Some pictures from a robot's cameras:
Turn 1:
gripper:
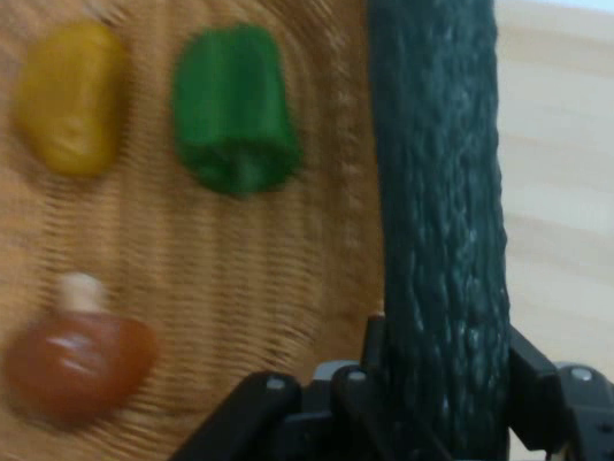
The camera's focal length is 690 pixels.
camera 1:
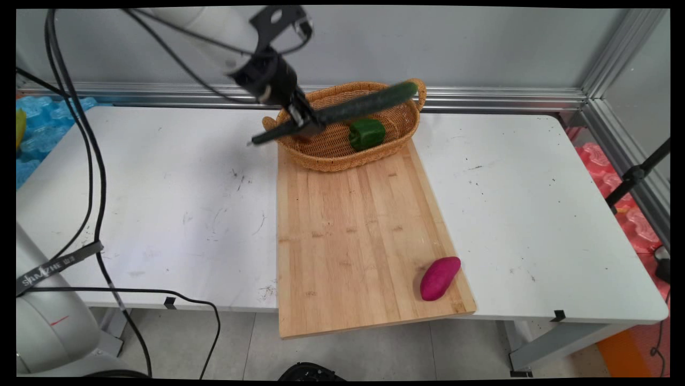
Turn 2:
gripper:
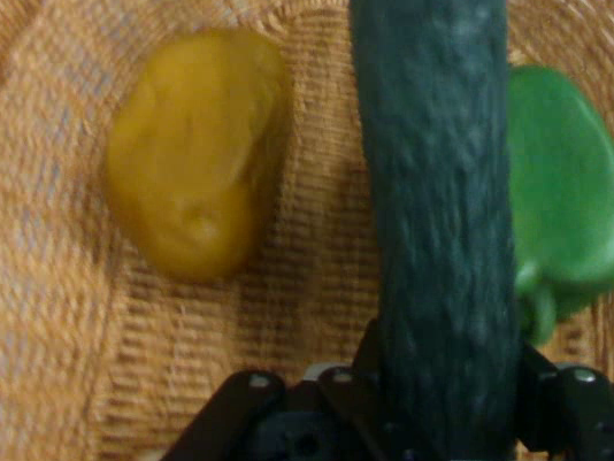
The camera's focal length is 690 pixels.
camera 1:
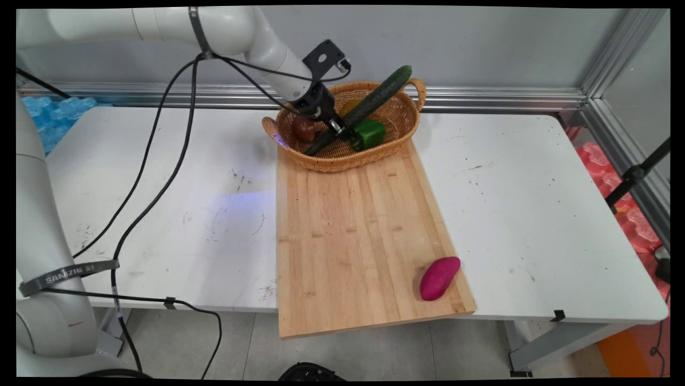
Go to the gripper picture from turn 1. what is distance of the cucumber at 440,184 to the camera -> 14.2 cm
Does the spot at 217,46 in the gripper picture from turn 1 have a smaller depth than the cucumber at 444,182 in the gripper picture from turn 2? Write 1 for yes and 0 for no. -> 0
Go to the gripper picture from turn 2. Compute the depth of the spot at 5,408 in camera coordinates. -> 22.1 cm
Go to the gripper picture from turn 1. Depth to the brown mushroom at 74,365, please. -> 34.6 cm
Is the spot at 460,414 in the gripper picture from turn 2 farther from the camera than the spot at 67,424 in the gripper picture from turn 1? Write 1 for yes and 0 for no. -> 0
